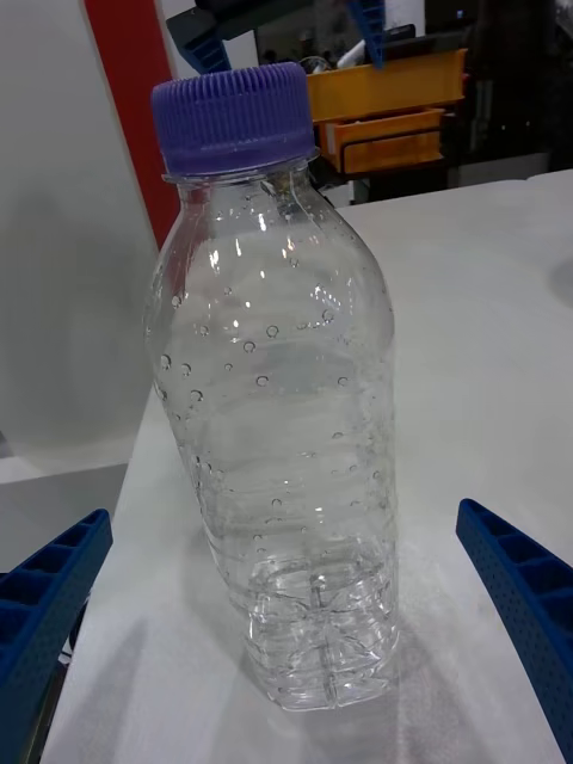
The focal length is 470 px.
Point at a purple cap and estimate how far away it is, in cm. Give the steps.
Position in the image: (234, 123)
Edges: (157, 132), (308, 110)
Apparent size = √((308 − 157)² + (132 − 110)²) = 153 px
Actual size ≈ 2.9 cm
Depth = focal length × actual size ÷ apparent size = 470 × 2.9 ÷ 153 = 8.9 cm
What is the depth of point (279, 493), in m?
0.11
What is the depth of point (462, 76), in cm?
116.8
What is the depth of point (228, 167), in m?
0.09
